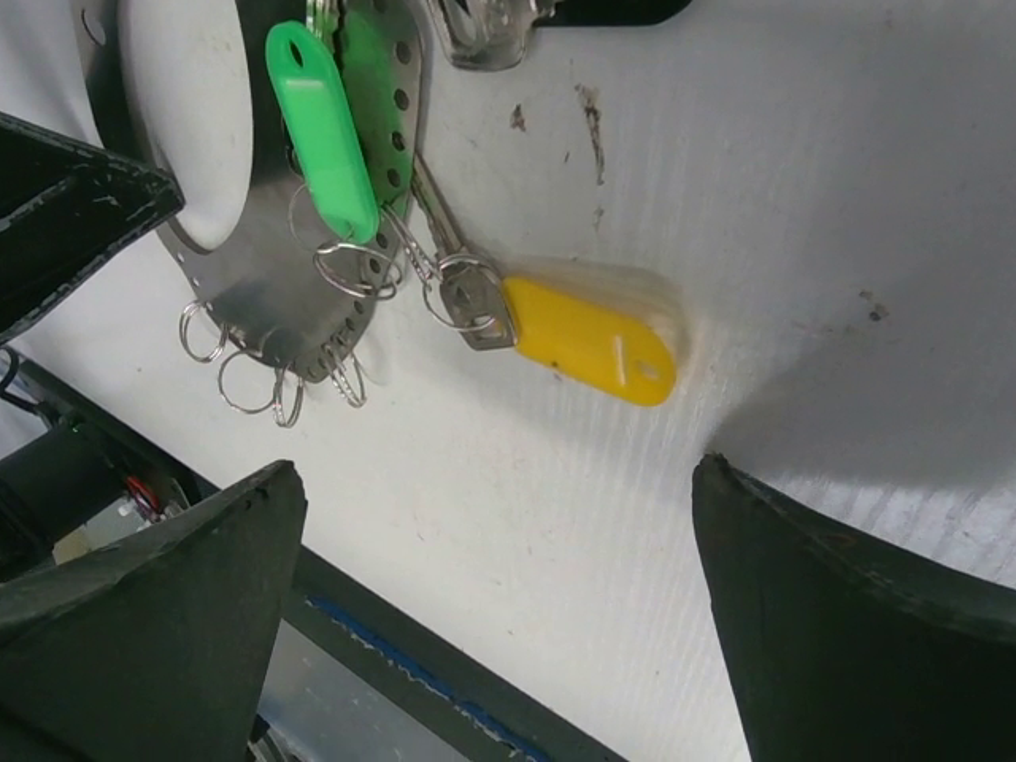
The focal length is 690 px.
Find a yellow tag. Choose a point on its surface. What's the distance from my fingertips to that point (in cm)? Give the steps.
Where the fingertips would meet: pixel (497, 469), depth ~ 14.9 cm
Yellow tag: pixel (578, 337), depth ~ 14.7 cm
Forward = object depth - fingertip depth = 14.7 - 14.9 = -0.2 cm
Right of the fingertips ~ 1.8 cm
Down from the fingertips ~ -2.8 cm
Total distance = sqrt(forward**2 + right**2 + down**2) = sqrt((-0.2)**2 + 1.8**2 + (-2.8)**2) = 3.3 cm
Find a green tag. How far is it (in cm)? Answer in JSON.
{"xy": [302, 70], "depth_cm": 14.0}
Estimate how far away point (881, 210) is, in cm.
10.2
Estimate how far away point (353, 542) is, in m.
0.300
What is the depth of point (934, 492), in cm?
12.2
